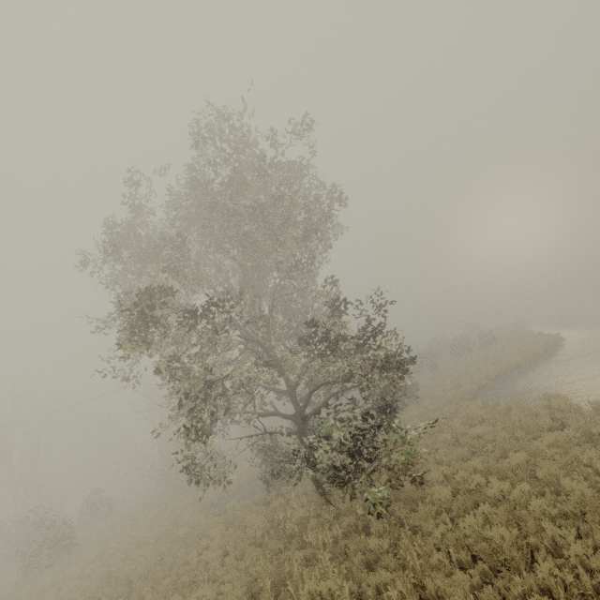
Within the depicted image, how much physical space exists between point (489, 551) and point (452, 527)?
1.56m

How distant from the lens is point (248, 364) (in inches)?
380

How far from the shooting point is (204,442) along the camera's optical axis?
8219 mm

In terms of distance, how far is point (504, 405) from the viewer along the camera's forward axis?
1410cm

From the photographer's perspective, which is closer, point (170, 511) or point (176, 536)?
point (176, 536)

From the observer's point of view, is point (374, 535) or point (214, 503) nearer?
point (374, 535)

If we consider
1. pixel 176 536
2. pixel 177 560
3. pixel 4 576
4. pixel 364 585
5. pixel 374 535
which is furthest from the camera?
pixel 4 576

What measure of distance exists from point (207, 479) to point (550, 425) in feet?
39.8

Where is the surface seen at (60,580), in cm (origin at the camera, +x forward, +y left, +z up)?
(1502, 1200, -1406)

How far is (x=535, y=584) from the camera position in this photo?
5.41 metres

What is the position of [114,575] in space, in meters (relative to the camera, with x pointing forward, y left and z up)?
(13.41, 8.27, -12.30)

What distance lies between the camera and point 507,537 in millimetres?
6105

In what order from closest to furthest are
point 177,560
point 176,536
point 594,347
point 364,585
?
1. point 364,585
2. point 177,560
3. point 176,536
4. point 594,347

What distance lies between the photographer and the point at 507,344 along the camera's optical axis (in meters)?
29.0

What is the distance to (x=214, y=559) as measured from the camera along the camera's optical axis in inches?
428

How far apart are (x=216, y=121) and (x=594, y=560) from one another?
14.6 m

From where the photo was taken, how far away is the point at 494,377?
20.9m

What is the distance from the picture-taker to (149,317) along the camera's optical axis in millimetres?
7617

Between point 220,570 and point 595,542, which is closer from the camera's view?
point 595,542

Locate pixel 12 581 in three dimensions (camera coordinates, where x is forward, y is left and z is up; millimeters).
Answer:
(18328, 17555, -17211)
